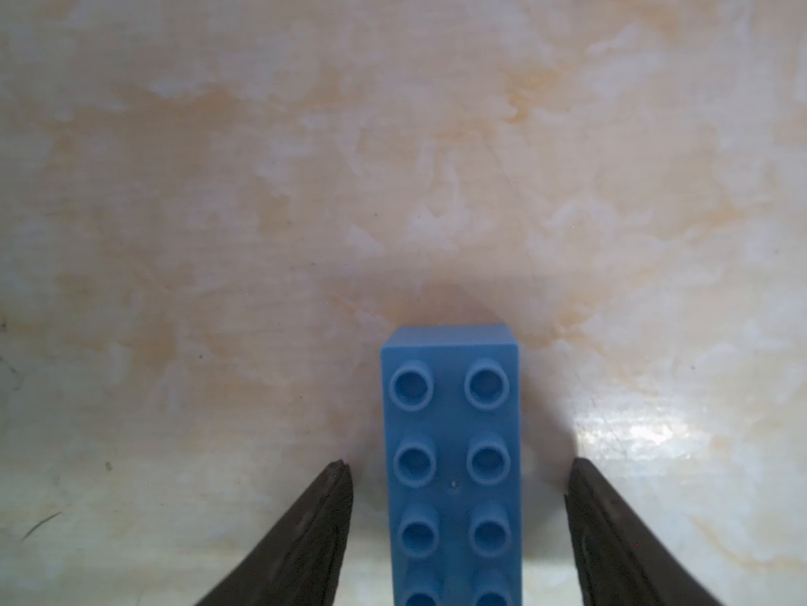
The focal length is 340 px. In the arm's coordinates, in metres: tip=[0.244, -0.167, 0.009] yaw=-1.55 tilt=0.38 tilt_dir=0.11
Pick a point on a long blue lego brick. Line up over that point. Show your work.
Long blue lego brick: at (450, 461)
Going straight down, the gripper lands at: (453, 482)
Error right in the picture ≈ 0.000 m
Error up in the picture ≈ 0.016 m
Picture right, in the arm's axes = (cos(yaw), sin(yaw)) = (cos(-1.55), sin(-1.55)) = (0.021, -1.000)
Picture up, in the arm's axes = (-sin(yaw), cos(yaw)) = (1.000, 0.021)
Move = error right · picture right + error up · picture up = 0.000 · (0.021, -1.000) + 0.016 · (1.000, 0.021) = (0.016, 0.000) m
New position = tip + move = (0.244, -0.167) + (0.016, 0.000) = (0.260, -0.167) m
Length of the move = √(0.016² + 0.000²) = 0.016 m
Already lined up (within 0.02 m)? 0.016 < 0.02, so yes
